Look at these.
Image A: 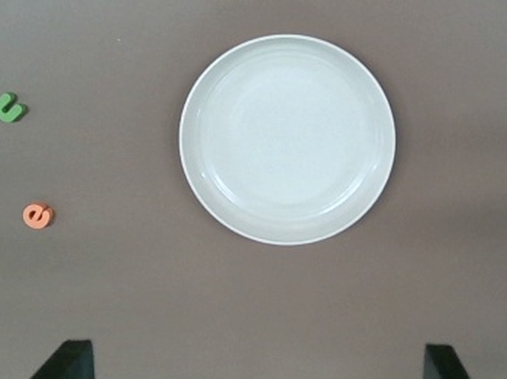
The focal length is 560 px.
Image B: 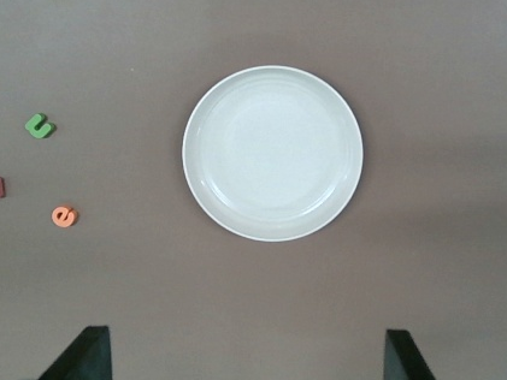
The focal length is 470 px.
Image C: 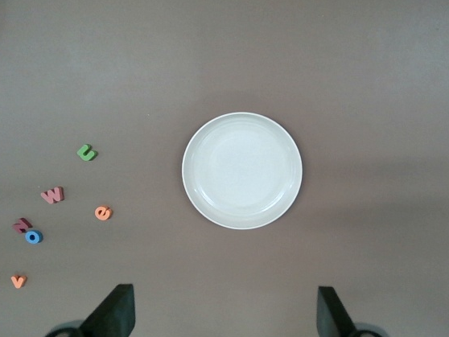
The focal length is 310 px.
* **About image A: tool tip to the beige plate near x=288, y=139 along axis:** 38 centimeters.
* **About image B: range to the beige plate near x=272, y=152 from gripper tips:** 38 centimeters.
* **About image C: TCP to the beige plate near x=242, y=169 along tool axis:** 38 centimeters.
